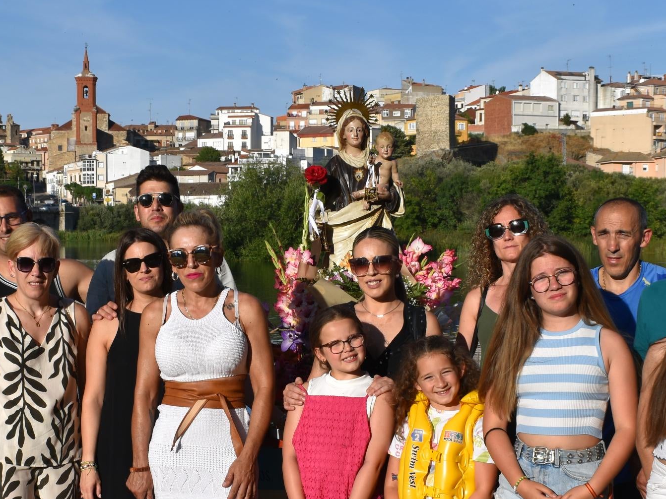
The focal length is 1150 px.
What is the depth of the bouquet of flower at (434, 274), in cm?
556.6
